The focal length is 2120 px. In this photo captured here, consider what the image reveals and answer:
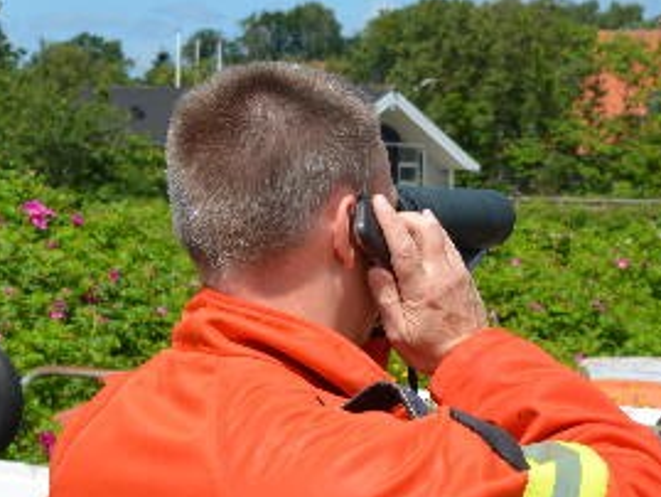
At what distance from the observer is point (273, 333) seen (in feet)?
7.57

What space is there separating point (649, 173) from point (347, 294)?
4333cm

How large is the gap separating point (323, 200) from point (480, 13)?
4826 cm

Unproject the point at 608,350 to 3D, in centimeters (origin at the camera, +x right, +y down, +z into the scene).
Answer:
(178, 65, 1349)

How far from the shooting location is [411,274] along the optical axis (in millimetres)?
2318

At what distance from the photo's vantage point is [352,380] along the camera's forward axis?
2.32 meters

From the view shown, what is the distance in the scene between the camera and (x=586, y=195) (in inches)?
1795

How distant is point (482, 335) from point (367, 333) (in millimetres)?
156

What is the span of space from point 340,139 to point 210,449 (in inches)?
14.8

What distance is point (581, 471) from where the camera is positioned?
214cm

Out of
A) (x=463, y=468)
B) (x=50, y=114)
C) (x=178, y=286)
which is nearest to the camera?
(x=463, y=468)

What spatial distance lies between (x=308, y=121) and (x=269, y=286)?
0.61 ft

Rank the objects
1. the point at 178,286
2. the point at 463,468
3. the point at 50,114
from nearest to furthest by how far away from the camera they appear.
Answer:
the point at 463,468, the point at 178,286, the point at 50,114

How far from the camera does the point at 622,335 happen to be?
13.6 metres

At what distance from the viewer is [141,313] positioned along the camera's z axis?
1057 cm

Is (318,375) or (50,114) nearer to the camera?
(318,375)

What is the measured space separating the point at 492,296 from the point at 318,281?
1119 cm

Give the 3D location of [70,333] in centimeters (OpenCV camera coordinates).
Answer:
(-125, 41, 1025)

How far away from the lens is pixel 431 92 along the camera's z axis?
50349 millimetres

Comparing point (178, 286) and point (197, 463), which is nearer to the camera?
point (197, 463)

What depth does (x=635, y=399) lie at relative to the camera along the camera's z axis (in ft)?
35.2

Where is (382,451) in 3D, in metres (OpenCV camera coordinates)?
(0.05, 0.20, 2.13)
